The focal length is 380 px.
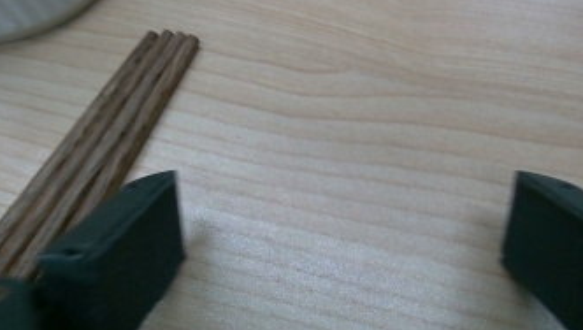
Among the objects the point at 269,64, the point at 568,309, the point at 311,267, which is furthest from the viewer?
the point at 269,64

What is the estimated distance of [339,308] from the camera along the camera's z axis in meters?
0.093

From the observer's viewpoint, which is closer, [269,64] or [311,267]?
[311,267]

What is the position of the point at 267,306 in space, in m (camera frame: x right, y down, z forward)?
(-0.006, 0.035, 0.094)

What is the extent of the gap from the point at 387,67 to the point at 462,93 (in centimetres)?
2.6

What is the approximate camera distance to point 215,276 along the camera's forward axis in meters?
0.099

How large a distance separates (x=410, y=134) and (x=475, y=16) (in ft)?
0.199

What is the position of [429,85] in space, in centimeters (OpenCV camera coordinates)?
(4.6, -2.7, 12.5)

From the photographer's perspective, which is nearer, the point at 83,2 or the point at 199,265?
the point at 199,265

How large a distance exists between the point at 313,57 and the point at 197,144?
0.050 meters

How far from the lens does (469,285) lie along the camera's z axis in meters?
0.094

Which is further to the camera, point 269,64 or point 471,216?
point 269,64

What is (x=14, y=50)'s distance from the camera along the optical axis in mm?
139

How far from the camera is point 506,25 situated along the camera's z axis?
13.6 centimetres

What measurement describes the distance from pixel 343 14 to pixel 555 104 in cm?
7.9

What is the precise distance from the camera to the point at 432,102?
121mm

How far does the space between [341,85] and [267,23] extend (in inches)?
1.53

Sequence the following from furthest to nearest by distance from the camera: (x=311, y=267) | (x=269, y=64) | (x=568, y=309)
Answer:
(x=269, y=64) → (x=311, y=267) → (x=568, y=309)

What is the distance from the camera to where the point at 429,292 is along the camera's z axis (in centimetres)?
9.4

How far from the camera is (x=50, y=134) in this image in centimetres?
12.2

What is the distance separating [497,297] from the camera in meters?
0.093

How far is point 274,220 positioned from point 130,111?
5.6 cm

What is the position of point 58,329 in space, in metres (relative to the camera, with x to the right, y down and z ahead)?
(-0.035, 0.025, 0.060)
